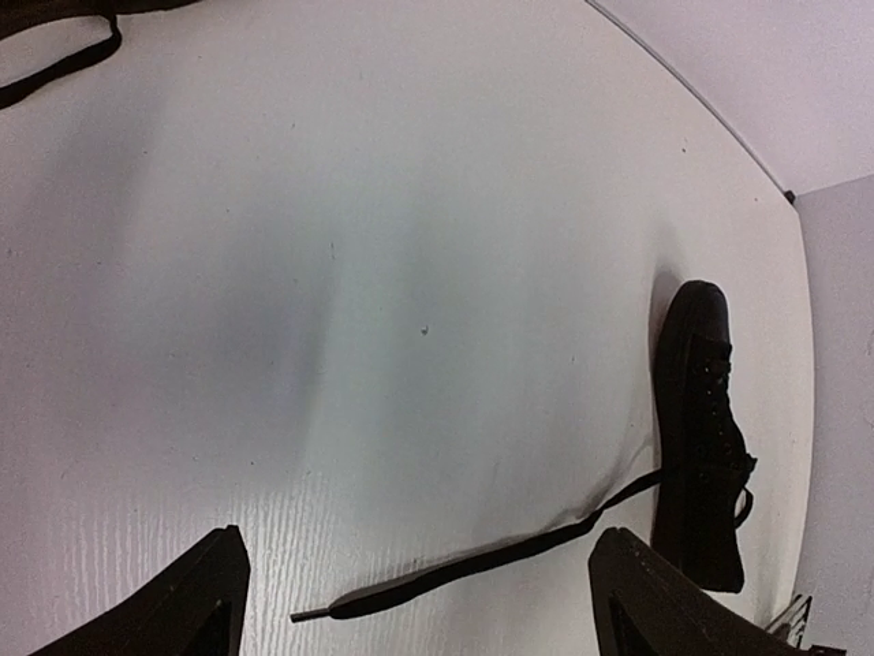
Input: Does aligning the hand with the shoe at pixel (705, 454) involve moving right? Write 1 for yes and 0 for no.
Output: 1
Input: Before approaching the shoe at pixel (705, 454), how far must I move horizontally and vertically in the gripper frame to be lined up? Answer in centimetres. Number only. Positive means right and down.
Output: [20.4, 12.6]
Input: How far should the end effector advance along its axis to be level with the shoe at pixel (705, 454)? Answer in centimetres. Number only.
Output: 15.7
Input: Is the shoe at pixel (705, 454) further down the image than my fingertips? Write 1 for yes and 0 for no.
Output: 0
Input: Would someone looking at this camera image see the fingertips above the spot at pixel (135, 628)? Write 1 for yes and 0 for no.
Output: 1
